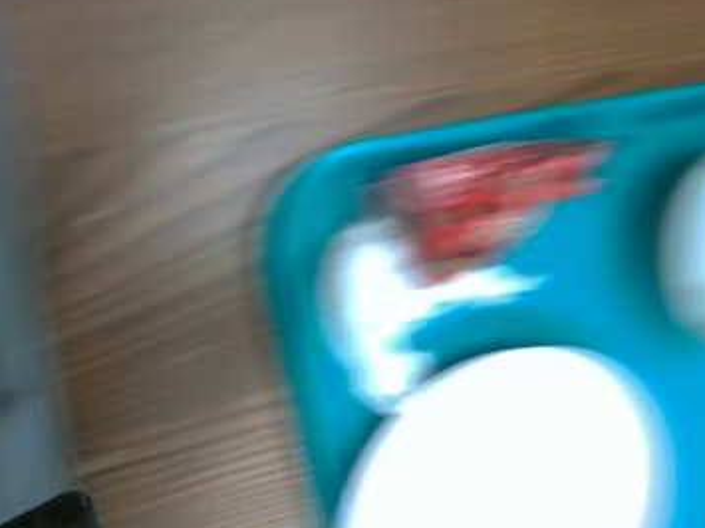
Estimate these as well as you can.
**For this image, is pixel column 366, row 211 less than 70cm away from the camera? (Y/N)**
Y

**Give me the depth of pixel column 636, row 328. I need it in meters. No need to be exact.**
0.35m

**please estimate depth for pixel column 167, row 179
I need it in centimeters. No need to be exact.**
28cm

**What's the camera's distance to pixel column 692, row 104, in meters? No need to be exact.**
0.34m

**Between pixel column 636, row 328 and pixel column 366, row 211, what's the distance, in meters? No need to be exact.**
0.18m

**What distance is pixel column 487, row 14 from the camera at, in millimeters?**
314mm

